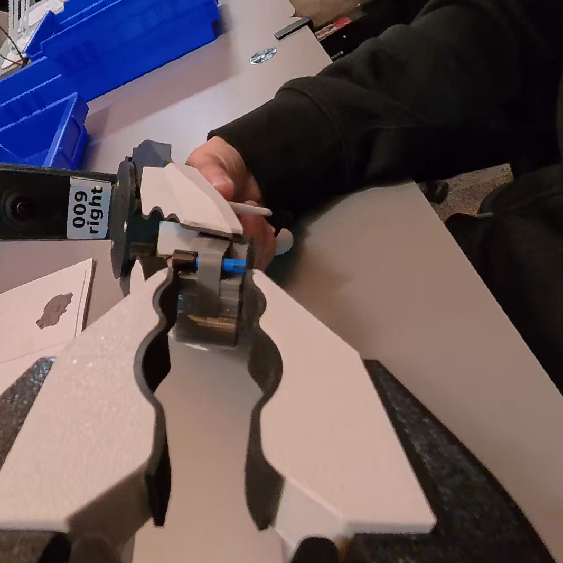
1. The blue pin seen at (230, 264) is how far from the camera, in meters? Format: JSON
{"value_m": 0.145}
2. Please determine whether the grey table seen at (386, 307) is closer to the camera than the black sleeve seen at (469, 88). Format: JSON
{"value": true}
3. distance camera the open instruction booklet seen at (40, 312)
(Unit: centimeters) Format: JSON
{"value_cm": 36.3}
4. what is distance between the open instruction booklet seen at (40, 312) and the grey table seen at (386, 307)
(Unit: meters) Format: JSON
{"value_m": 0.299}
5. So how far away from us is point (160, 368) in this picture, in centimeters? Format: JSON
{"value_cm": 10.2}
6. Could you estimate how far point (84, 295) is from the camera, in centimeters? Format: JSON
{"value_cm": 35.8}
